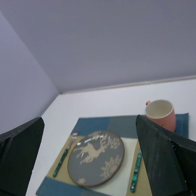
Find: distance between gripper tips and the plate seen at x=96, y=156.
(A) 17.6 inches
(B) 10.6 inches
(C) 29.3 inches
A
